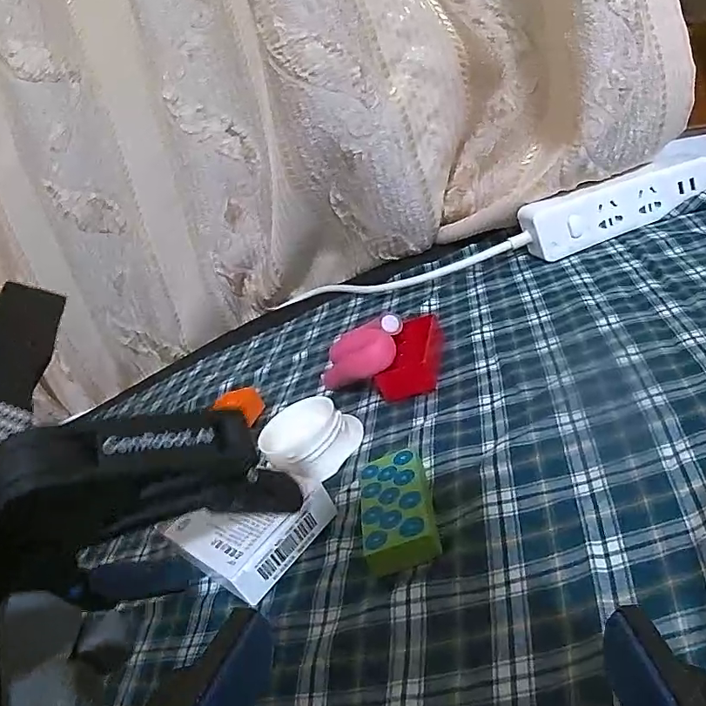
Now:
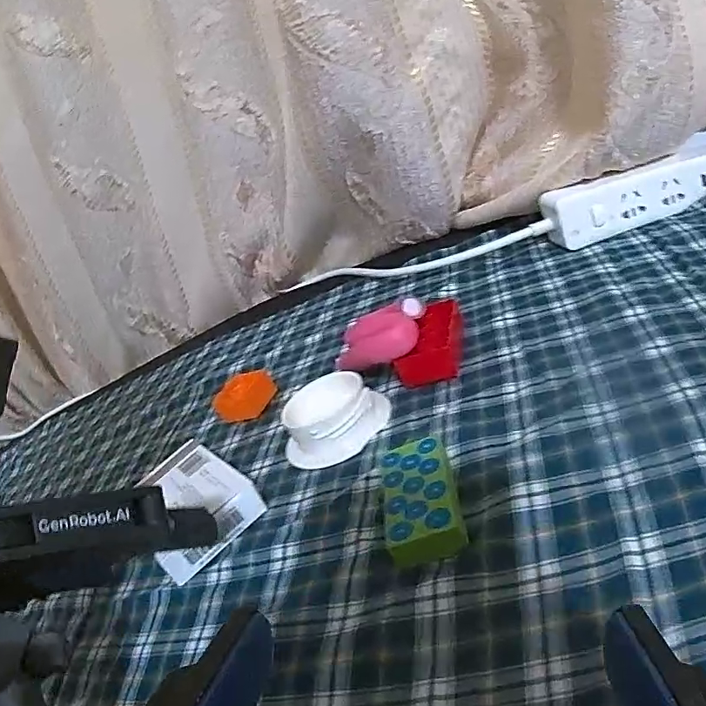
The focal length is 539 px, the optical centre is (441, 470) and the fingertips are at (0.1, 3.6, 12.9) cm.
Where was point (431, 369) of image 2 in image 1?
[409, 383]
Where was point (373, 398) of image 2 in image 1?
[346, 420]
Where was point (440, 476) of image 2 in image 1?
[415, 487]
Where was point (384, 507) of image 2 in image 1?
[361, 517]
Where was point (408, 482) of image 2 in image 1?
[385, 493]
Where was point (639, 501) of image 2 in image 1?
[605, 506]
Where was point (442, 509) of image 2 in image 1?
[417, 518]
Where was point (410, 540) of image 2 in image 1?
[385, 548]
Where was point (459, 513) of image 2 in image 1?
[433, 521]
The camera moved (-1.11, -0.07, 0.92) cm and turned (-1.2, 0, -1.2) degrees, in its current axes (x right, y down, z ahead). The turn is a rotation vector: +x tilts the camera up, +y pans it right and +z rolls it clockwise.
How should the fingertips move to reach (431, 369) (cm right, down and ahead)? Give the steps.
In image 1: (409, 383)
Lens distortion: small
Without the rotation = (409, 383) rotated by (1.2, 0, 1.2) degrees = (411, 371)
Shift in x = 411 - 431 = -20 px
Pixels from centre = 411 - 441 = -30 px
Depth = (focal length * move right - pixels from centre * move ahead) / shift = (539 * (-1.11) - (-30) * 0.92) / (-20) = (-598.29 - (-27.6)) / (-20) = -570.69 / (-20) = 28.5 cm
Right of the camera = (x - centre x) * depth / focal length = (431 - 441) * 28.5 / 539 = -0.5 cm
Down from the camera = (y - centre y) * depth / focal length = (369 - 470) * 28.5 / 539 = -5.3 cm
From the fingertips = (right, down, depth) - fingertips = (-0.5, -5.3, 28.5) - (0.1, 3.6, 12.9) = (-0.6, -8.9, 15.6) cm
Would closing now pinch that exact spot? no
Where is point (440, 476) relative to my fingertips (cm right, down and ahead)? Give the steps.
In image 1: (415, 487)
Lens distortion: small
Without the rotation = (415, 487) rotated by (1.2, 0, 1.2) degrees = (415, 475)
Shift in x = 415 - 440 = -25 px
Pixels from centre = 415 - 441 = -26 px
Depth = (focal length * move right - pixels from centre * move ahead) / shift = (539 * (-1.11) - (-26) * 0.92) / (-25) = (-598.29 - (-23.92)) / (-25) = -574.37 / (-25) = 23.0 cm
Right of the camera = (x - centre x) * depth / focal length = (440 - 441) * 23.0 / 539 = 0.0 cm
Down from the camera = (y - centre y) * depth / focal length = (476 - 470) * 23.0 / 539 = 0.3 cm
From the fingertips = (right, down, depth) - fingertips = (0.0, 0.3, 23.0) - (0.1, 3.6, 12.9) = (-0.1, -3.3, 10.1) cm
Would closing now pinch that exact spot? no
